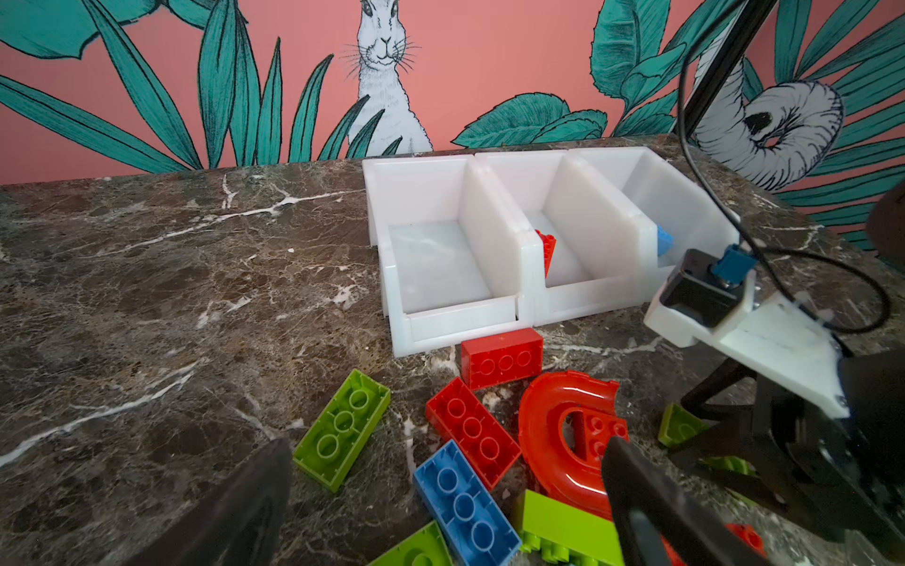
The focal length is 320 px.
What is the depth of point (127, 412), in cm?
22.1
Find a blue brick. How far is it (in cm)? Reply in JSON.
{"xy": [479, 531], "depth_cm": 18.4}
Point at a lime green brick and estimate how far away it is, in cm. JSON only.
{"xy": [325, 454], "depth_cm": 20.4}
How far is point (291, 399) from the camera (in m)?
0.238
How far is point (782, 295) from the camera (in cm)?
16.9
